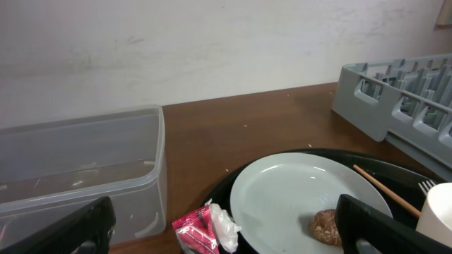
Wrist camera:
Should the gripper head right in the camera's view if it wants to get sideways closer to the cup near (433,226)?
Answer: yes
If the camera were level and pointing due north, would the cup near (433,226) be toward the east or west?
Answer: east
